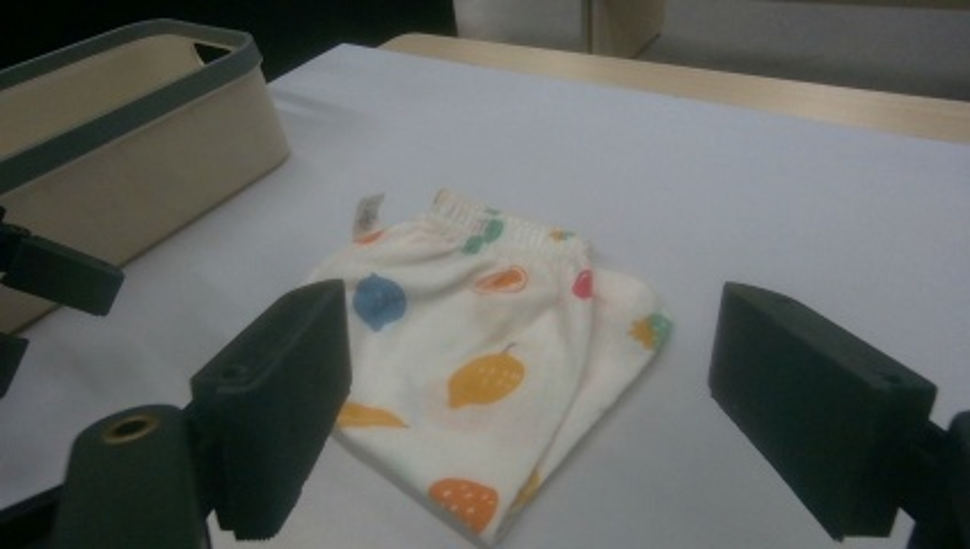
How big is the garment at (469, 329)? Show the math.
Actual size ≈ 14.0 cm
Edges: (365, 454), (556, 228)
Size in pixels = √((556 − 365)² + (454 − 228)²) = 296 px
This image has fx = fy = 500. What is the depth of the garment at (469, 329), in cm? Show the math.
Depth = focal length × actual size / size in pixels = 500 × 14.0 / 296 = 23.6 cm
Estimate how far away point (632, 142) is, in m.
0.34
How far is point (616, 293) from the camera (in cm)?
22.9
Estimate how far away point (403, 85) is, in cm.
47.2
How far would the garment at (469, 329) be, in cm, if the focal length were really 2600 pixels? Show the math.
Depth = focal length × actual size / size in pixels = 2600 × 14.0 / 296 = 123.0 cm
